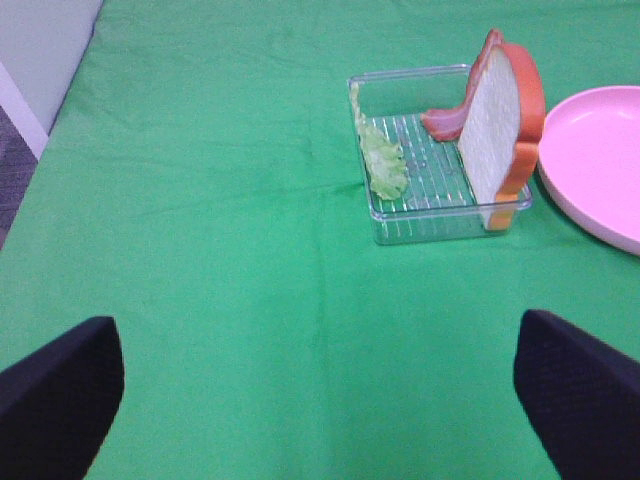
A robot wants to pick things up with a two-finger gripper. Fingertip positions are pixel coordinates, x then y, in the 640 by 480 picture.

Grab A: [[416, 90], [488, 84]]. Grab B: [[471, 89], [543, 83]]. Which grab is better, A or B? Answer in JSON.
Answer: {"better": "B", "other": "finger_hits_object"}

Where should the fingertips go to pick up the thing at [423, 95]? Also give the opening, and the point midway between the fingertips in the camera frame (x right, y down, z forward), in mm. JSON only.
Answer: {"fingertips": [[341, 183], [380, 180]], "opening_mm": 38, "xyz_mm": [41, -35, 472]}

